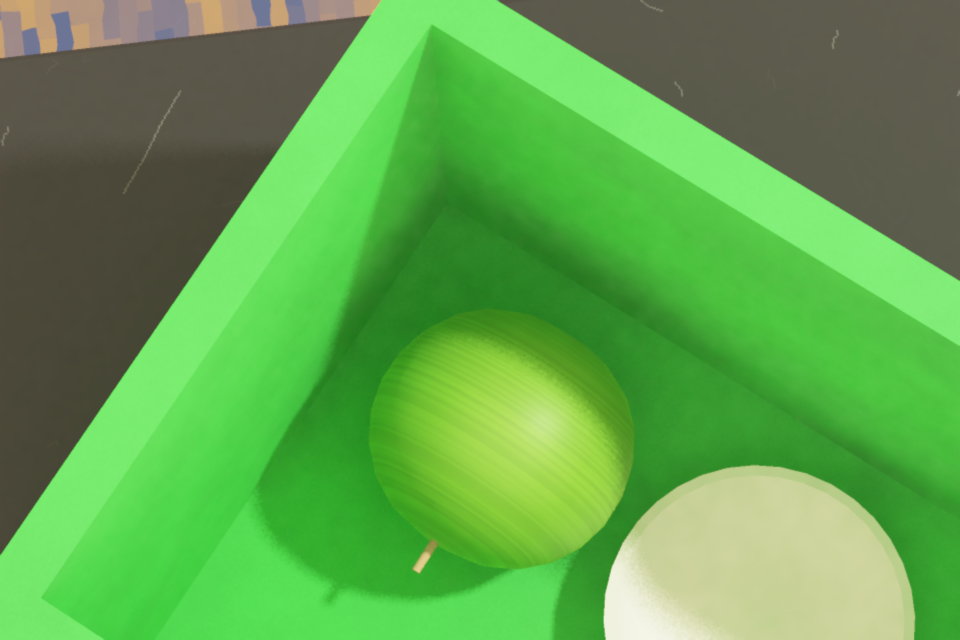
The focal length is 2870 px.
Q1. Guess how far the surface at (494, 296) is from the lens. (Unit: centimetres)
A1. 87.6

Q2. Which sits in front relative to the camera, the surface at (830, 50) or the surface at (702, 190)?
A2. surface at (702, 190)

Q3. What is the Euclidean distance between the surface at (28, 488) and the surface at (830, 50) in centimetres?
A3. 28.2

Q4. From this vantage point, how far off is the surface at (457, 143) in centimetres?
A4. 81.1

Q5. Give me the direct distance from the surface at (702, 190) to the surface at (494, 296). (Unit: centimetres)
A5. 17.5

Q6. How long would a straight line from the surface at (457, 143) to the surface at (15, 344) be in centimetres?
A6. 16.2

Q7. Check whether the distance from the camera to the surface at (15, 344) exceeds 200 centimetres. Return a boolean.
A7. False

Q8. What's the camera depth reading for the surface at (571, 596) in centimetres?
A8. 85.4

